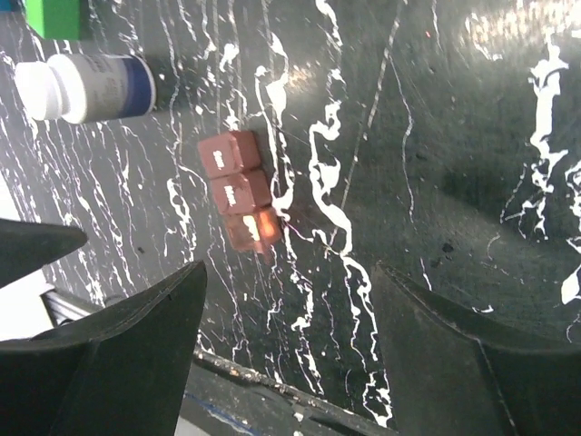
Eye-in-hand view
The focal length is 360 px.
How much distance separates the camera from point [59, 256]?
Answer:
9.6 inches from the camera.
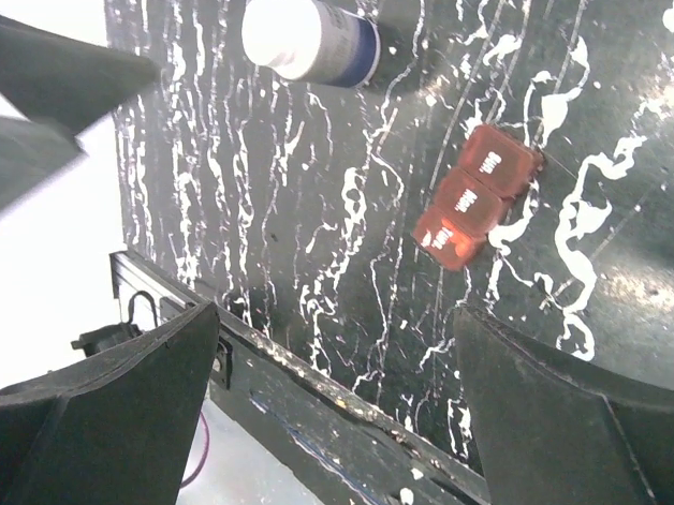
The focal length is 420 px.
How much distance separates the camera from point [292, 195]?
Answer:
15.8 inches from the camera.
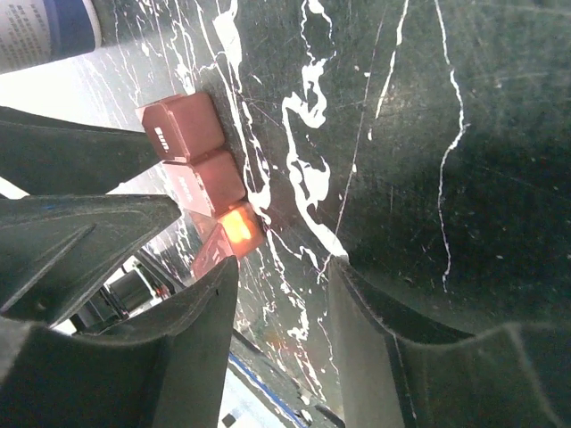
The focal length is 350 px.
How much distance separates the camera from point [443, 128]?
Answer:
3.4 inches from the camera.
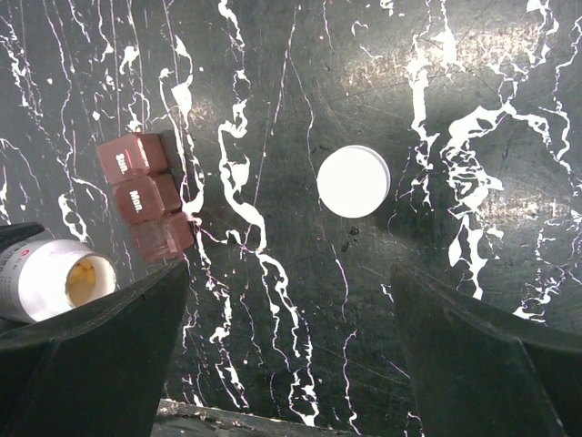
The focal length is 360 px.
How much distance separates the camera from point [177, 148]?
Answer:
9.7 inches from the camera.
